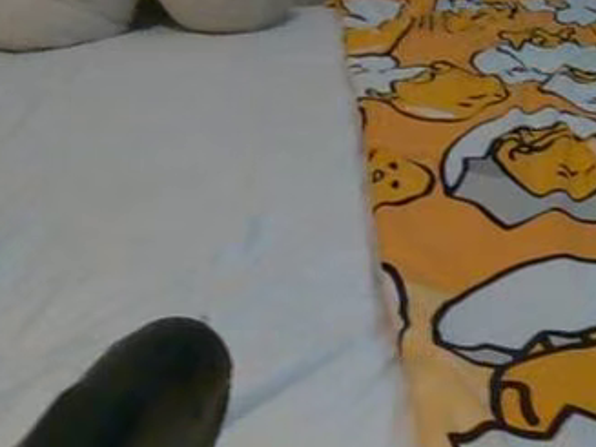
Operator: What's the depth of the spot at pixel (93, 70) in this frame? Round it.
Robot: Approx. 0.96 m.
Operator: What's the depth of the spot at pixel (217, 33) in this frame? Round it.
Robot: Approx. 1.09 m.
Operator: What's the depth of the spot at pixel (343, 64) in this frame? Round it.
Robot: Approx. 0.91 m.
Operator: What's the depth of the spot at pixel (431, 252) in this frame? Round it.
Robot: Approx. 0.49 m.
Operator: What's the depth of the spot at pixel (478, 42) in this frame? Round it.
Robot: Approx. 0.92 m.
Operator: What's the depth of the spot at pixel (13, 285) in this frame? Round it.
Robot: Approx. 0.52 m.
